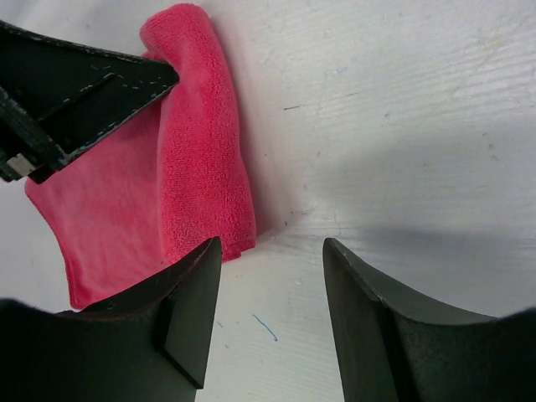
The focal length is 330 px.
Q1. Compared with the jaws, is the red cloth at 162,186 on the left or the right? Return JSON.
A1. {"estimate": "left"}

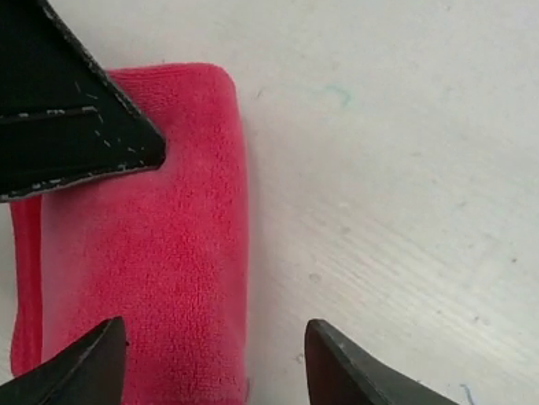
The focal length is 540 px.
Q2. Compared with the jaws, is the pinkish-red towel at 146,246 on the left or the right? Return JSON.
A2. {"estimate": "left"}

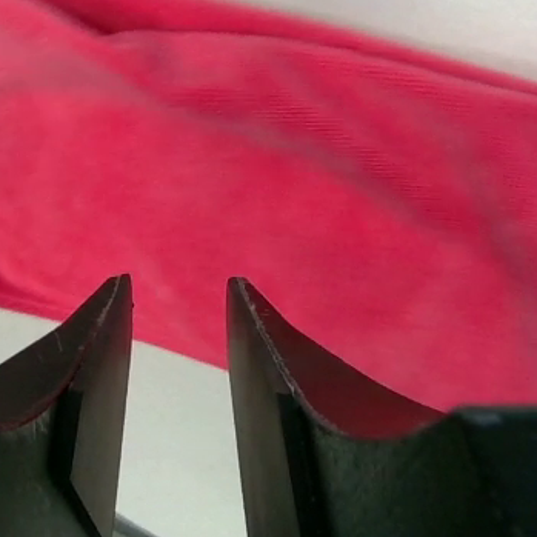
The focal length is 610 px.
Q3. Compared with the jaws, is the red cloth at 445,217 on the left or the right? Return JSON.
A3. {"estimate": "right"}

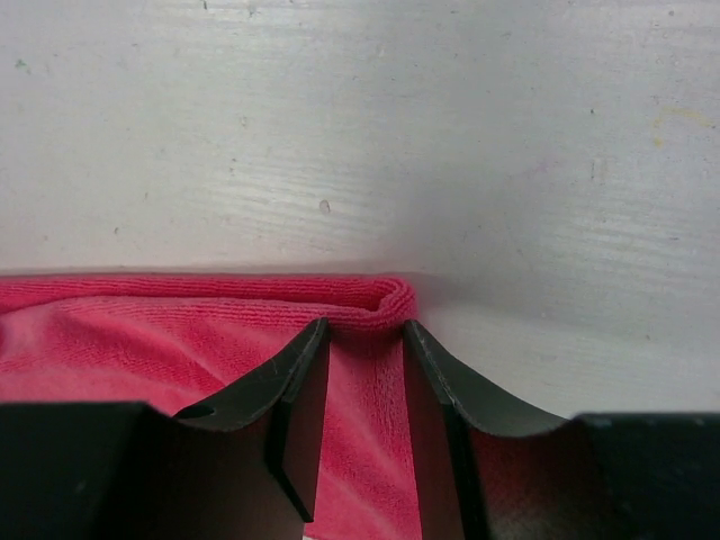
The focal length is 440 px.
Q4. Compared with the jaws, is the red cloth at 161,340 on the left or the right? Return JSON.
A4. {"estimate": "left"}

